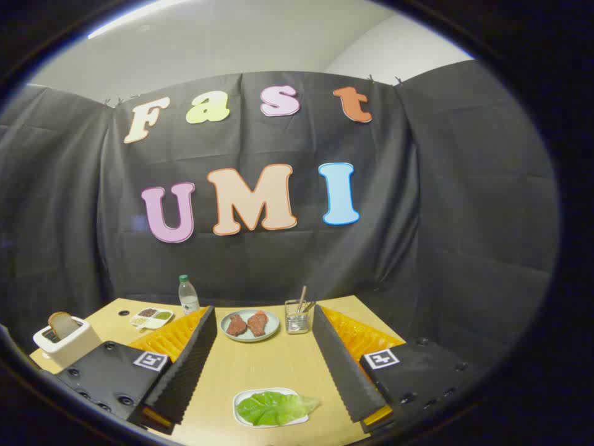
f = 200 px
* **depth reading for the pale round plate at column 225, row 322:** 61 cm
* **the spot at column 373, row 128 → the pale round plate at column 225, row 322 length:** 120 cm
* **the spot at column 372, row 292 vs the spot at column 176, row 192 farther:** the spot at column 372, row 292
